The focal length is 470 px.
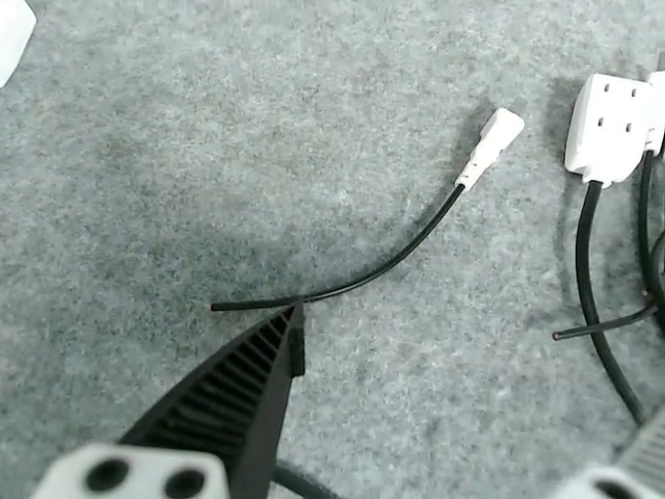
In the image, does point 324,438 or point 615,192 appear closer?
point 324,438

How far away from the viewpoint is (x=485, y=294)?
20.1cm

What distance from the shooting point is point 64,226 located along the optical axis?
0.672 feet

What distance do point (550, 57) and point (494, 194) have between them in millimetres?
94

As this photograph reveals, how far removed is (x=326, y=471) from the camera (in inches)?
6.82

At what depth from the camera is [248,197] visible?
21.3 centimetres

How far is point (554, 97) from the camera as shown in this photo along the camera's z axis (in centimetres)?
24.3

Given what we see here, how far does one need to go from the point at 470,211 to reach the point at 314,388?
0.105 meters

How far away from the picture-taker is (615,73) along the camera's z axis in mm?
251

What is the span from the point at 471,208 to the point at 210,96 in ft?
0.452

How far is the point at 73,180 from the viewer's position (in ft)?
0.699

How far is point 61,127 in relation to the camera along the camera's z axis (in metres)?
0.223

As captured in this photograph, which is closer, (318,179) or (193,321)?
(193,321)

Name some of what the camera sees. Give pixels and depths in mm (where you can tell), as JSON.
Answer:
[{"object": "short black cable", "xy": [396, 260]}, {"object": "socket block", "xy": [613, 124], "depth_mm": 213}, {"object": "plug", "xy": [495, 146], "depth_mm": 212}]

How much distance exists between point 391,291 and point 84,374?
0.413ft

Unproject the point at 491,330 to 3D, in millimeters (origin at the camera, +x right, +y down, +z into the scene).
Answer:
(66, 33, 195)

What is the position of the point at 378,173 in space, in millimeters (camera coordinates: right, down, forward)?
(22, -36, 221)

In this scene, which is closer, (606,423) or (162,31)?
(606,423)
